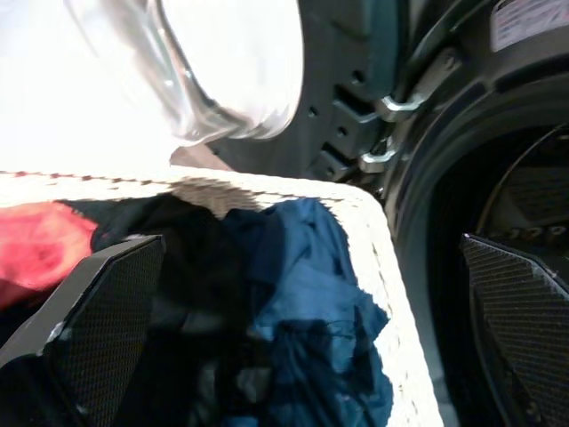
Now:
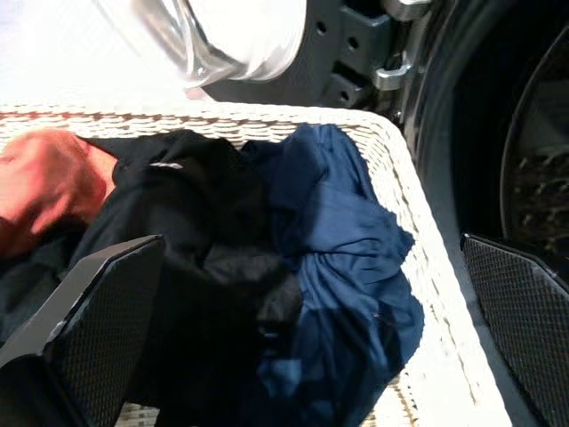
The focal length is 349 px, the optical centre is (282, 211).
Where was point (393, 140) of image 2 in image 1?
[374, 216]
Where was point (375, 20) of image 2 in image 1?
[364, 117]
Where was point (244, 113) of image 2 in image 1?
[233, 183]
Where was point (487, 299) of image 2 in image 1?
on the gripper
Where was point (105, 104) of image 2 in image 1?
[97, 166]
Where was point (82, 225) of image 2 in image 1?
hidden
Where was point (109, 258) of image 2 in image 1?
on the gripper
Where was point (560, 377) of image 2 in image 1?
on the gripper
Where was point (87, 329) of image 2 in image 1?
on the gripper
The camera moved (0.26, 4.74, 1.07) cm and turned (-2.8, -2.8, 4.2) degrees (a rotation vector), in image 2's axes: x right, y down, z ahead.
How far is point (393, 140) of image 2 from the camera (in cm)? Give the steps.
Match in image 1: (374, 216)
Lens distortion: small
With the camera's turn undone = (374, 216) rotated by (2.8, 2.8, -4.2) degrees = (392, 191)
Disparity in y = 191 − 140 = 51 px
Pixels from centre = 191 − 211 = -20 px
Depth = (focal length × move down − pixels from centre × move ahead) ÷ disparity = (349 × 4.74 − (-20) × 1.07) ÷ 51 = (1654.26 − (-21.4)) ÷ 51 = 1675.66 ÷ 51 = 32.9 cm
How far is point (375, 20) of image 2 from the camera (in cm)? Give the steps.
Match in image 1: (364, 117)
Lens distortion: small
With the camera's turn undone = (364, 117) rotated by (2.8, 2.8, -4.2) degrees = (376, 91)
Disparity in y = 91 − 20 = 71 px
Pixels from centre = 91 − 211 = -120 px
Depth = (focal length × move down − pixels from centre × move ahead) ÷ disparity = (349 × 4.74 − (-120) × 1.07) ÷ 71 = (1654.26 − (-128.4)) ÷ 71 = 1782.66 ÷ 71 = 25.1 cm
